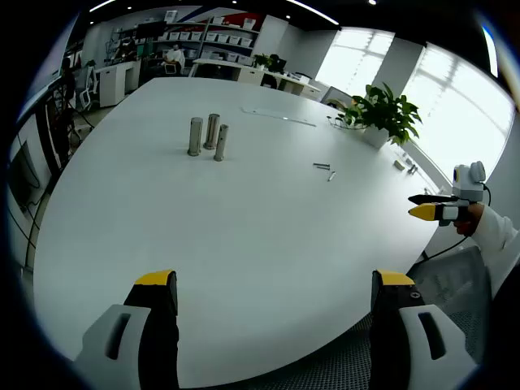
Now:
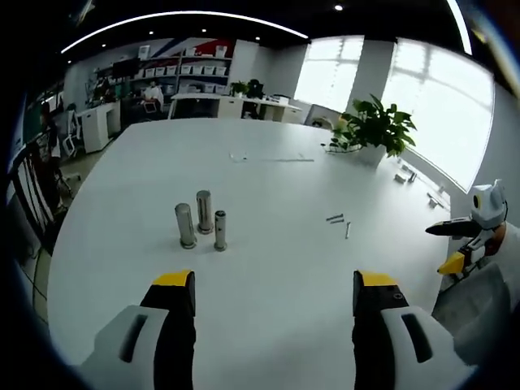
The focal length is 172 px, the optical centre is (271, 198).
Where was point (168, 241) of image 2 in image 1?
[177, 150]
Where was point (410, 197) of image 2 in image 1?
[406, 185]
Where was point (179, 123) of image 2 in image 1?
[200, 80]
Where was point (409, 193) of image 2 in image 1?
[405, 181]
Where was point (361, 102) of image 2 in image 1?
[372, 88]
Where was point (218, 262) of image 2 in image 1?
[215, 169]
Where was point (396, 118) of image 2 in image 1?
[404, 108]
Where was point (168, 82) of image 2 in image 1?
[191, 47]
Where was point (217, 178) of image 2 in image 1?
[227, 119]
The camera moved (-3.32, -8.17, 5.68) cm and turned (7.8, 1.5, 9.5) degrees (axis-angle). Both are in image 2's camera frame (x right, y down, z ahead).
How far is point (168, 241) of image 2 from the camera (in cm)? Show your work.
In image 1: (177, 150)
Lens distortion: too large to triangulate
Depth ≈ 21.1 cm
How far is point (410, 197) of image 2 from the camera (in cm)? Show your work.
In image 1: (406, 185)
Lens distortion: too large to triangulate
Depth ≈ 57.7 cm
